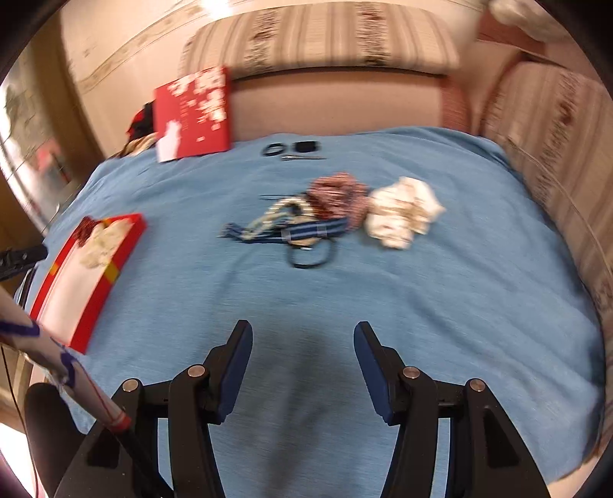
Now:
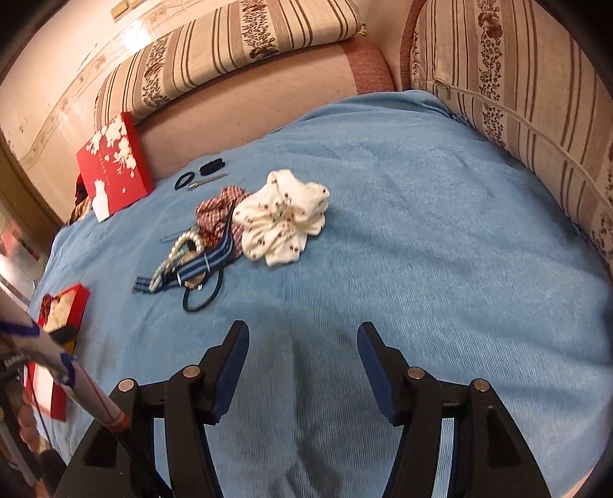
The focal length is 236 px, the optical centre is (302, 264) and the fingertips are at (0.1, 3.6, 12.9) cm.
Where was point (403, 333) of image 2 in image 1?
[474, 318]
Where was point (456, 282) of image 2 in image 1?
[505, 294]
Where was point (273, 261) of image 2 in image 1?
[392, 244]
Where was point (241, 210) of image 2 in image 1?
[380, 197]
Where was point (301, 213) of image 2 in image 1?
[423, 216]
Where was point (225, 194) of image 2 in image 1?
[343, 177]
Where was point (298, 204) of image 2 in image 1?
[426, 208]
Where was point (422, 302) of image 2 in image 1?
[484, 301]
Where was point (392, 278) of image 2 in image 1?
[467, 280]
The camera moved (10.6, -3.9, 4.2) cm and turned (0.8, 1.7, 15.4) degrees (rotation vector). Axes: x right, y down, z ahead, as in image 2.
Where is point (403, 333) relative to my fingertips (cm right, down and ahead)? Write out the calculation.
Match in image 1: (474, 318)
Lens distortion: too large to triangulate
Depth by eye ~ 15.2 cm
Right of the camera ~ 7.2 cm
Down from the camera ~ 4.9 cm
From the fingertips = (right, down, depth) - fingertips = (7.2, 4.9, 15.2) - (0.1, 3.6, 12.9) = (7.1, 1.3, 2.3) cm
Is that point where the fingertips would close? no
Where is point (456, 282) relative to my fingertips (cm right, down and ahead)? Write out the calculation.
Match in image 1: (505, 294)
Lens distortion: too large to triangulate
Depth by eye ~ 16.0 cm
Right of the camera ~ 12.4 cm
Down from the camera ~ 1.4 cm
From the fingertips = (right, down, depth) - fingertips = (12.4, 1.4, 16.0) - (0.1, 3.6, 12.9) = (12.3, -2.2, 3.1) cm
Is that point where the fingertips would close? no
